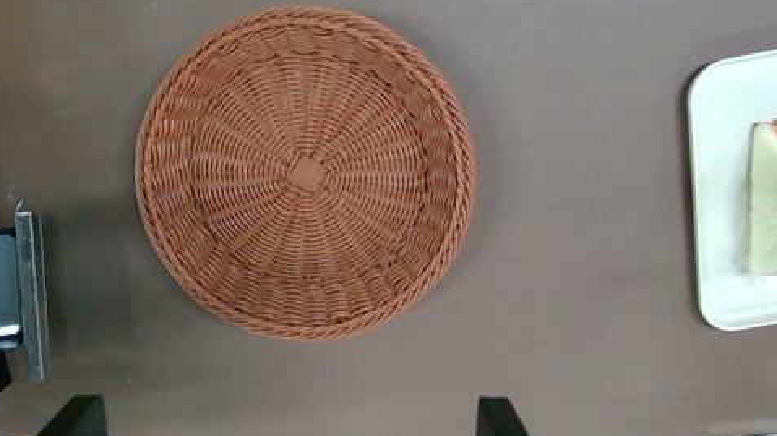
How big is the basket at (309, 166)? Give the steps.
Real size ≈ 29.2 cm
Edges: (137, 174), (474, 174)
Apparent size = 474 − 137 = 337 px
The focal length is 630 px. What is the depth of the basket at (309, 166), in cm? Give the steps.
Distance from the camera = focal length × real size / apparent size = 630 × 29.2 / 337 = 54.6 cm
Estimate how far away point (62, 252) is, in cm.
62.3
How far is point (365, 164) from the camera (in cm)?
58.0
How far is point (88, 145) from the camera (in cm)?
59.6
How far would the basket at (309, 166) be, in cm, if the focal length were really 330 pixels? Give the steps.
Distance from the camera = focal length × real size / apparent size = 330 × 29.2 / 337 = 28.6 cm
